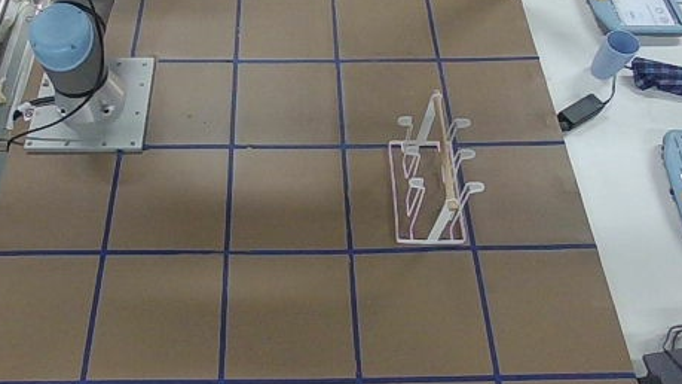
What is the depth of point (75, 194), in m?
1.127
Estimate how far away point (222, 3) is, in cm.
139.3
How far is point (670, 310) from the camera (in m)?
1.075
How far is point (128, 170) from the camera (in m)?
1.154
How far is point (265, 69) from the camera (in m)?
1.287
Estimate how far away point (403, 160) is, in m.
1.157
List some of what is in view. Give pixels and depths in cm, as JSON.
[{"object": "blue cup on desk", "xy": [617, 46], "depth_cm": 130.1}, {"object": "white wire cup rack", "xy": [430, 198], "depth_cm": 111.5}, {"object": "black desk power brick", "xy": [584, 107], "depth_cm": 129.2}]
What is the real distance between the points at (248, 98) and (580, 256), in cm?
75.1
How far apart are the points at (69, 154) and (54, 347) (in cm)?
40.6
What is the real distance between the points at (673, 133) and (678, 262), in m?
0.304
